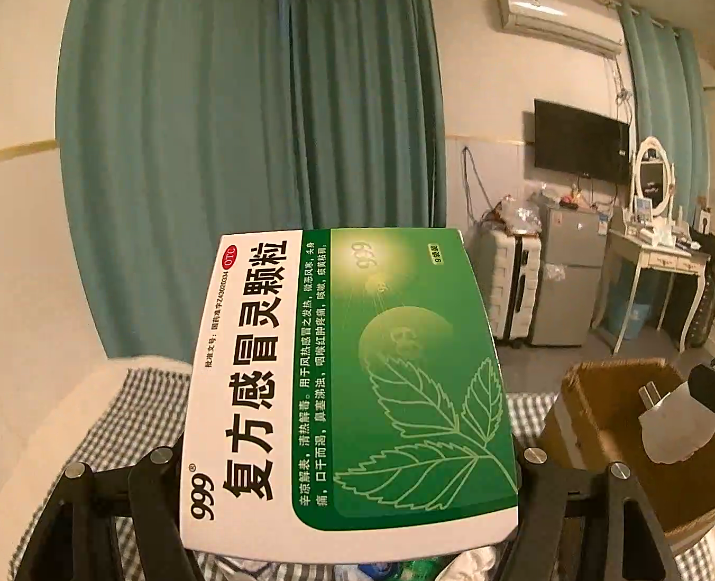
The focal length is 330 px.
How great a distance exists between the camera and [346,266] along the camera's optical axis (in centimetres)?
9.7

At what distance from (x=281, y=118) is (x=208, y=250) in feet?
3.103

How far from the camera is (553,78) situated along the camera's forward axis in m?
1.397

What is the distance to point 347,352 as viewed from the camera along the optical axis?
0.079 meters

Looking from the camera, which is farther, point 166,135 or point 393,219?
point 393,219

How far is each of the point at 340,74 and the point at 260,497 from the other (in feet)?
6.928

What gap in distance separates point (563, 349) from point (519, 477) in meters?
1.964

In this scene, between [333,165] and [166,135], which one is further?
[333,165]

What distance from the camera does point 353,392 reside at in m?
0.073

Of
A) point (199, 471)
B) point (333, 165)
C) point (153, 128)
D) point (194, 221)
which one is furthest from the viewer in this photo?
point (333, 165)

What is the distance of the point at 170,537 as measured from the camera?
39 millimetres

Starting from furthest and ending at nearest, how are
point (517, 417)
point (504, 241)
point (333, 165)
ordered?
point (333, 165) → point (504, 241) → point (517, 417)

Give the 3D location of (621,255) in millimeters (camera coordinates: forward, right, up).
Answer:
(1338, 1448, 210)

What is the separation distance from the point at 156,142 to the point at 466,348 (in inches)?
42.89

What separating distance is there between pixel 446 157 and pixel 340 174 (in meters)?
0.666

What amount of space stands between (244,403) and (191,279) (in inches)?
43.49

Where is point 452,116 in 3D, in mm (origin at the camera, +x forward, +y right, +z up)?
(1706, 579, 1060)

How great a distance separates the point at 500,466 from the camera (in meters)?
0.061

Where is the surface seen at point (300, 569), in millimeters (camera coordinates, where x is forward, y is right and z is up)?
(252, -60, -304)

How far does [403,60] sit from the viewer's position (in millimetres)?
1612

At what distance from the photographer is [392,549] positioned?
50 millimetres

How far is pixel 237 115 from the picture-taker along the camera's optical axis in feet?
3.995
